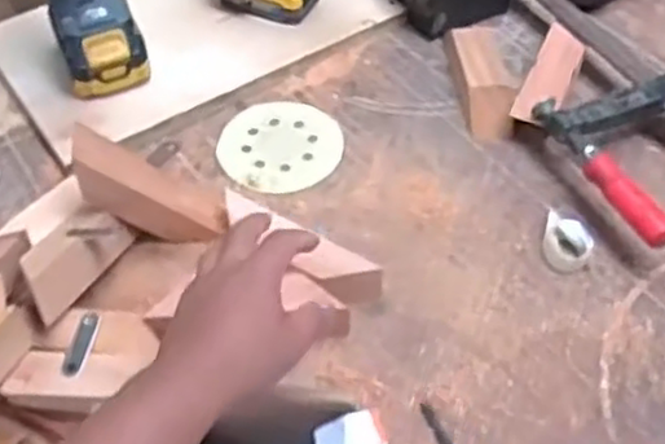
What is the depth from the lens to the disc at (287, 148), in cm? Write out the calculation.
Opposite edges: (215, 148), (343, 148)
Real size across the line of sight ≈ 12.6 cm
Apparent size = 343 - 215 = 128 px
Focal length ≈ 860 px
Distance = focal length × real size / apparent size = 860 × 12.6 / 128 = 84.7 cm
